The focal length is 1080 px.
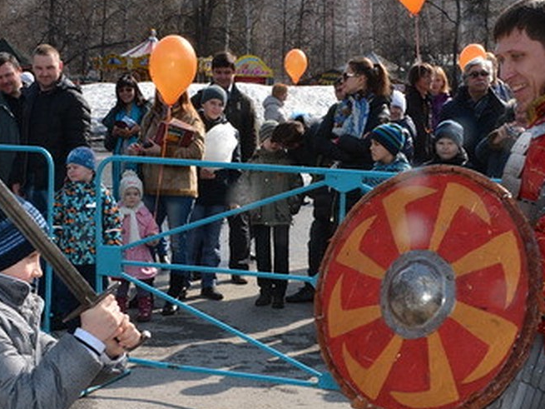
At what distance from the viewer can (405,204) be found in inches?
106

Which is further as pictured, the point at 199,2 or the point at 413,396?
the point at 199,2

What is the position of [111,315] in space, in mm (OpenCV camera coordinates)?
(-348, 240, 2324)

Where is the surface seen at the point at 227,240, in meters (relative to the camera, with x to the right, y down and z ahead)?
(-0.44, 0.35, 10.60)

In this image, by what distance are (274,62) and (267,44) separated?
3.84 feet

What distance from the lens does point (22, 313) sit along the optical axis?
2476 mm

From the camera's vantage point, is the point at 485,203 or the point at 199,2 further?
the point at 199,2

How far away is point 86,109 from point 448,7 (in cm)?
5077

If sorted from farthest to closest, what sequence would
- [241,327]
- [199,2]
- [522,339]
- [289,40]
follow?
[289,40] > [199,2] > [241,327] > [522,339]

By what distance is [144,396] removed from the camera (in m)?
5.58

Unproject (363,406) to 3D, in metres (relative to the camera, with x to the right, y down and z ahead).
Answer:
(0.23, 0.50, 2.67)

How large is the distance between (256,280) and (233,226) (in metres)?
0.48

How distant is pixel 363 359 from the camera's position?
2.69m

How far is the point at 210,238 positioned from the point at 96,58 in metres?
43.2

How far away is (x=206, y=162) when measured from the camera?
18.2ft

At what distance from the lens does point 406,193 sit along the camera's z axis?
2.70 m

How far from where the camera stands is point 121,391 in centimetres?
565

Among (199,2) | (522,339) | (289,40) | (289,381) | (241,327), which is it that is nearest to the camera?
(522,339)

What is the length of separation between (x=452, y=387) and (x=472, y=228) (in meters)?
0.38

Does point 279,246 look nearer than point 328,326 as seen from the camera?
No

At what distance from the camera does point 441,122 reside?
23.8 ft

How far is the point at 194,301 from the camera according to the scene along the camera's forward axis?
8.04 metres

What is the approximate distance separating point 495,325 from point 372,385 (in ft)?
1.16
